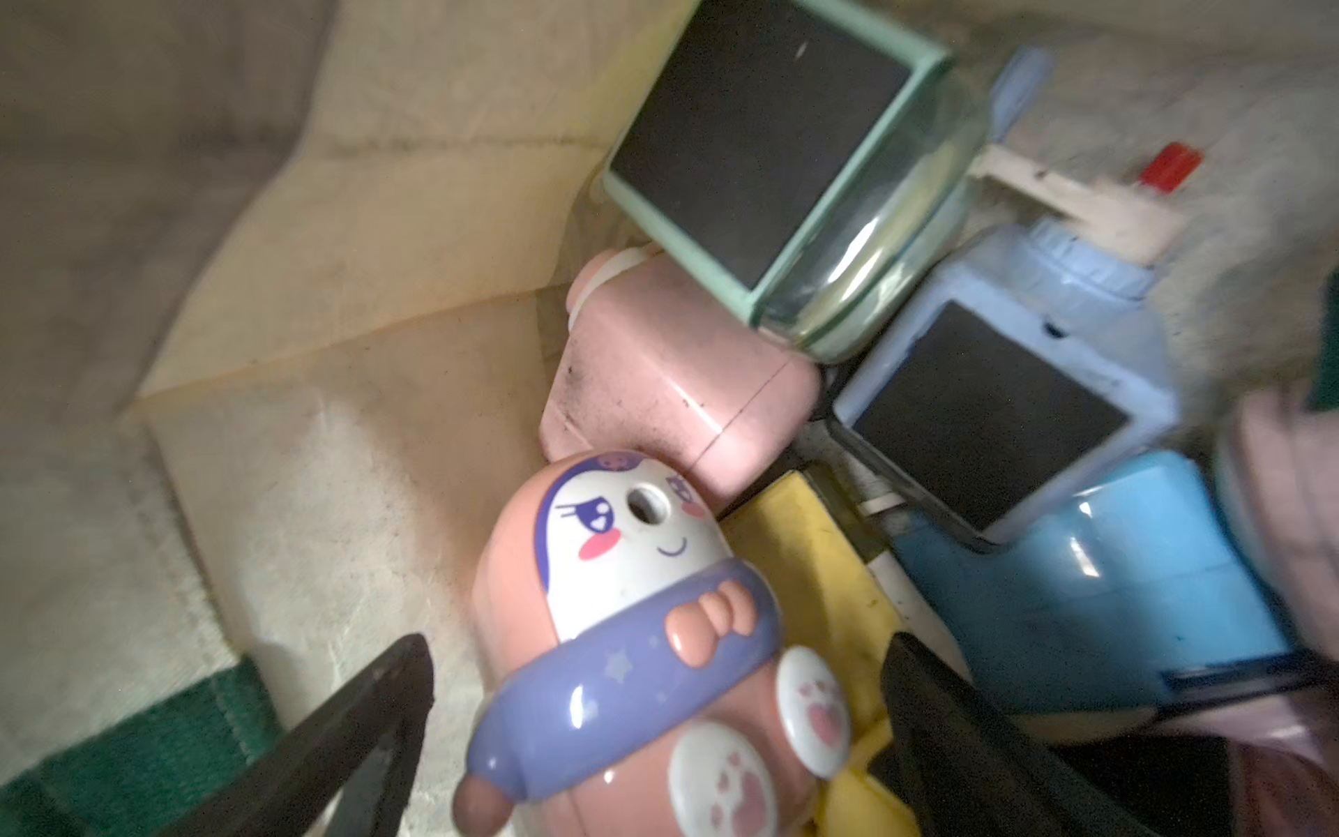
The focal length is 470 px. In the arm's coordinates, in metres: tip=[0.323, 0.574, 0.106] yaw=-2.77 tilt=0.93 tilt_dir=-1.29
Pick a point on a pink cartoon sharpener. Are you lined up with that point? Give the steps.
Pink cartoon sharpener: at (637, 616)
Going straight down, the gripper lands at: (661, 673)
Offset right in the picture ≈ -0.008 m
Offset up in the picture ≈ 0.008 m
Picture right, in the arm's axes = (cos(yaw), sin(yaw)) = (cos(-2.77), sin(-2.77)) = (-0.932, -0.363)
Picture up, in the arm's axes = (-sin(yaw), cos(yaw)) = (0.363, -0.932)
Move = offset right * picture right + offset up * picture up = -0.008 * (-0.932, -0.363) + 0.008 * (0.363, -0.932) = (0.010, -0.005) m
New position = tip + move = (0.323, 0.574) + (0.010, -0.005) = (0.333, 0.569) m
Distance to move = sqrt(0.010^2 + (-0.005)^2) = 0.011 m
Lined up (within 0.02 m)? 0.011 < 0.02, so yes
